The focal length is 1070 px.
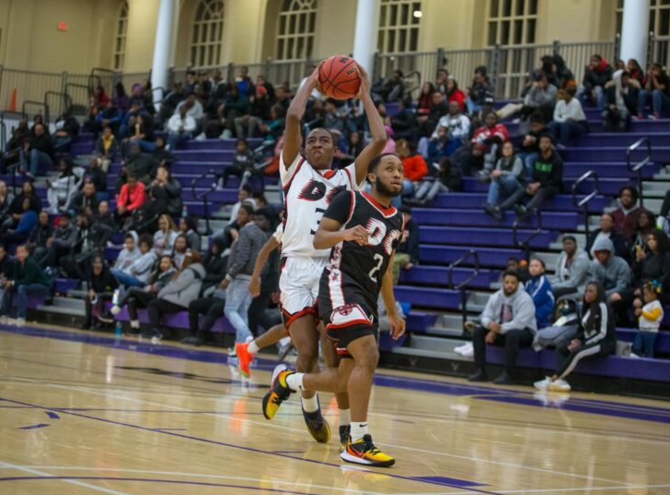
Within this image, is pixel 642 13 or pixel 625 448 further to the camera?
pixel 642 13

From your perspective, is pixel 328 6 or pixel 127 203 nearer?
pixel 127 203

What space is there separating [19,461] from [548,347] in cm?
911

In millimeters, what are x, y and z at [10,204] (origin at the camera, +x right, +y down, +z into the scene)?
(-6518, -862, 21485)

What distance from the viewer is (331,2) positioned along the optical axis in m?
27.5

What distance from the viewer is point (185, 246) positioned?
16.5m

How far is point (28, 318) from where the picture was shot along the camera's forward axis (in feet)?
61.9

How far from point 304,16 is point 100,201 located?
9.63 m

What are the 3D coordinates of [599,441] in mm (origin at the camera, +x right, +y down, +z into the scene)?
(1756, 1290, 7095)

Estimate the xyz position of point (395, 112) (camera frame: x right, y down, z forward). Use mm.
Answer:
(1185, -2651, 20947)

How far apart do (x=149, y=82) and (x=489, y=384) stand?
1672 centimetres

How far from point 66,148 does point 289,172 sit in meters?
20.9

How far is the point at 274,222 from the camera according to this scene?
626 inches

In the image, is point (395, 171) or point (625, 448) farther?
point (625, 448)

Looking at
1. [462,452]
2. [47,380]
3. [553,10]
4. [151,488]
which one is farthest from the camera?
[553,10]

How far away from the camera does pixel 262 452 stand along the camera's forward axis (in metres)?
5.22

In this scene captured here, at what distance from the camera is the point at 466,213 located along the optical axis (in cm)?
1646

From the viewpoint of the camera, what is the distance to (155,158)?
21757 millimetres

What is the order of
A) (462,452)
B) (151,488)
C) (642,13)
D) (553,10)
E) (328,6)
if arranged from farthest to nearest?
(328,6) → (553,10) → (642,13) → (462,452) → (151,488)

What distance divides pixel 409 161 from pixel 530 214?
254 centimetres

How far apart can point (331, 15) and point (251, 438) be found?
22.8 metres

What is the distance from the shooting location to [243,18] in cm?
2911

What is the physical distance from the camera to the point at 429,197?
1703cm
